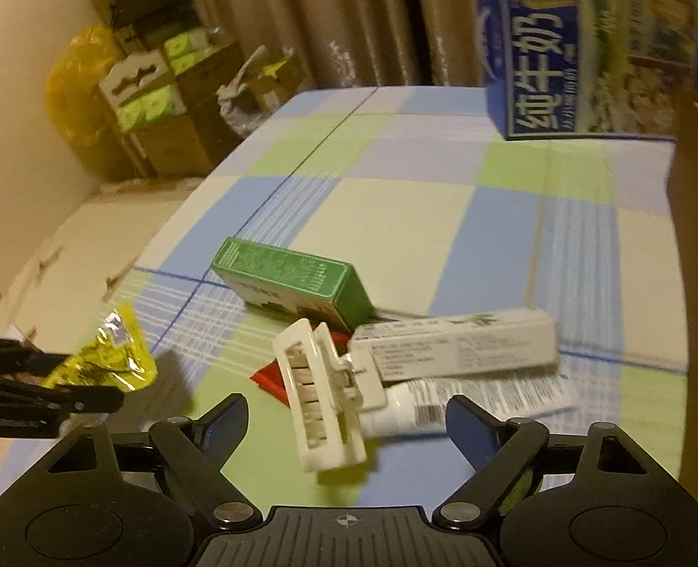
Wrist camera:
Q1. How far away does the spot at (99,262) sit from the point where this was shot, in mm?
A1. 1007 millimeters

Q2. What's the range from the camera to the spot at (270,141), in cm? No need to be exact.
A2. 54 centimeters

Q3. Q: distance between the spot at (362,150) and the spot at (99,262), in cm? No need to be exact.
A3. 95 centimeters

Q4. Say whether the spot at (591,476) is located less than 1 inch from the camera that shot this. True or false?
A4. false

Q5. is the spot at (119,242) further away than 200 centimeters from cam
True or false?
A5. false

